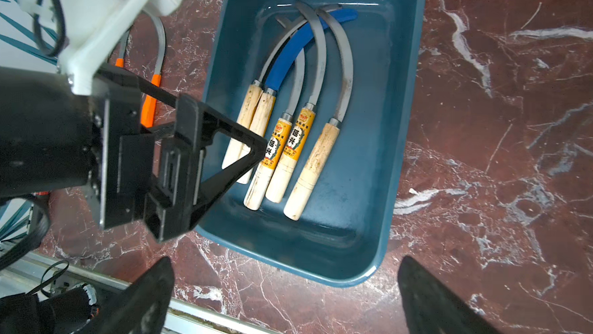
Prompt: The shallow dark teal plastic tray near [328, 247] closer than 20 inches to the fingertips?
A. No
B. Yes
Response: B.

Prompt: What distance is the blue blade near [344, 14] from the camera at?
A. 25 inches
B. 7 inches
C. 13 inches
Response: C.

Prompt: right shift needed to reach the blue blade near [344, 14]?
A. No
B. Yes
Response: B.

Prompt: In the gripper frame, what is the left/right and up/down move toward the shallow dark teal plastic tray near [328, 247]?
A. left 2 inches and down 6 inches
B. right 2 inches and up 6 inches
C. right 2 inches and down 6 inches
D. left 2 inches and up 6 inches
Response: C.

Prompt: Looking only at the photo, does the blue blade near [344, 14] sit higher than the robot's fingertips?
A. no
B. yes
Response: B.

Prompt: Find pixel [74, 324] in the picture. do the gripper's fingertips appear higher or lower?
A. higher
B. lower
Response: A.

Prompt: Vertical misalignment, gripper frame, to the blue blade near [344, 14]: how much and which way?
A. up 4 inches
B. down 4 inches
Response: A.

